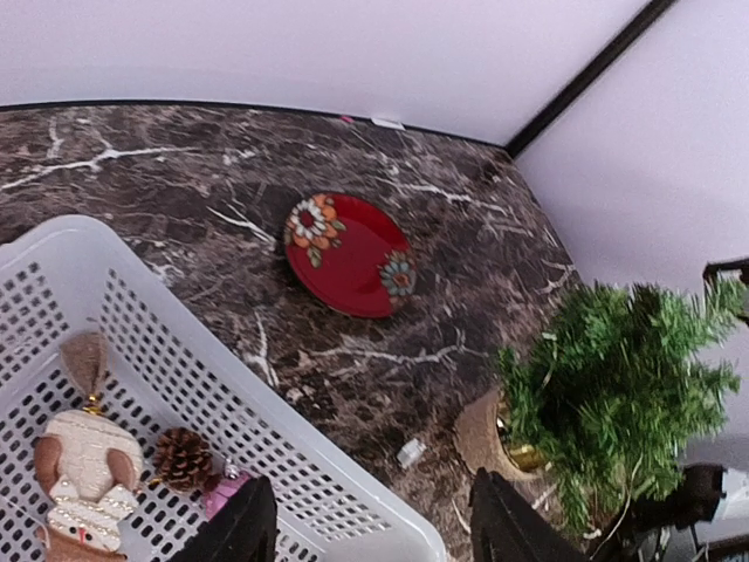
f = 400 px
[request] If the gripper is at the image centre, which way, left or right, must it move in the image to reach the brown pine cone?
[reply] left
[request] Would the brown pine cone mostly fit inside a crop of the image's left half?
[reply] yes
